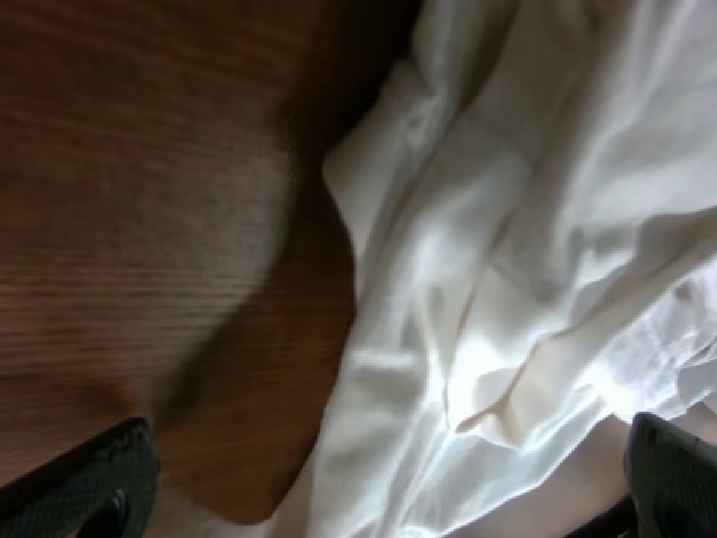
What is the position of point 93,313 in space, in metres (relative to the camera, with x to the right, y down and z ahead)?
(-0.044, 0.007, 0.084)

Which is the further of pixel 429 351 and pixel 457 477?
pixel 457 477

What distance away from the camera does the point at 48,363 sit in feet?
0.280

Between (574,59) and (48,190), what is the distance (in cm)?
8.5

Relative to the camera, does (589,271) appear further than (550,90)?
Yes

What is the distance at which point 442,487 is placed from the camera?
156mm

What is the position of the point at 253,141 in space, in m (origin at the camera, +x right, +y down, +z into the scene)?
(-0.017, -0.021, 0.080)

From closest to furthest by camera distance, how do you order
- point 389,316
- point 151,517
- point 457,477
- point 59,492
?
point 59,492 → point 389,316 → point 151,517 → point 457,477

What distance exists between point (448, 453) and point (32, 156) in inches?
5.11

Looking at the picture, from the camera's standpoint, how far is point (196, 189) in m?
0.081

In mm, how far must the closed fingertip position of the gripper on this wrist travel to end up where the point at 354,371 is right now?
15

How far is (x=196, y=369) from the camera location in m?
0.101

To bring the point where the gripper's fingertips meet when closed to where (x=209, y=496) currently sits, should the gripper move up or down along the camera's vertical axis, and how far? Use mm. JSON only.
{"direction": "down", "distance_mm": 24}

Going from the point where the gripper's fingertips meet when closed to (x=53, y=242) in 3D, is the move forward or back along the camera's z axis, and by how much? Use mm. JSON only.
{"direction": "back", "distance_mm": 20}

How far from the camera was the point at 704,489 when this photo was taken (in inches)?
2.68

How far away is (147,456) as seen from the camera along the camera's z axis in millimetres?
96

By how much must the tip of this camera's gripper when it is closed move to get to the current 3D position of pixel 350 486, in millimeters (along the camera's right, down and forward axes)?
(-8, 18, 20)

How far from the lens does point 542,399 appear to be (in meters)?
0.132

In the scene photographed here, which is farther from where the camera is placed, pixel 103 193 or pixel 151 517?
pixel 151 517

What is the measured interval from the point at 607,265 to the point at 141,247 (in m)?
0.094

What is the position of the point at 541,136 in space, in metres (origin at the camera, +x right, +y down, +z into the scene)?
(0.033, -0.024, 0.084)

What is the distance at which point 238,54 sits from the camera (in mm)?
72

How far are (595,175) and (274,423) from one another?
0.302 feet

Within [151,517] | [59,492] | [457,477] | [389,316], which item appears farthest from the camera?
[457,477]

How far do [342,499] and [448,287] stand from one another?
59mm

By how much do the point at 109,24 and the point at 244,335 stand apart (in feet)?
0.194

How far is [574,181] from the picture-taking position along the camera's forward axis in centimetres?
8.6
